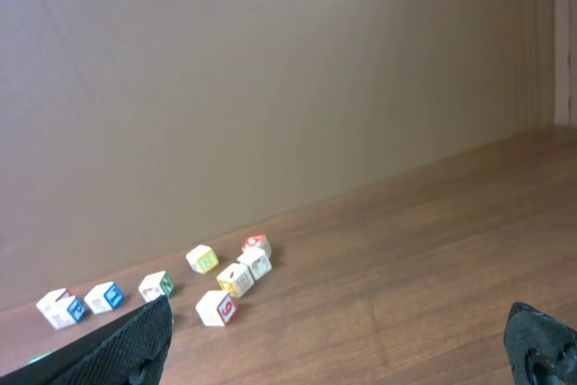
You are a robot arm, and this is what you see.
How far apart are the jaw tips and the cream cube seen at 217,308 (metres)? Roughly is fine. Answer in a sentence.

The Euclidean distance from the gripper fingertips to the cream cube seen at 217,308 is 0.35 metres.

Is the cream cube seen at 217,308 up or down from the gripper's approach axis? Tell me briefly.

Move the gripper down.

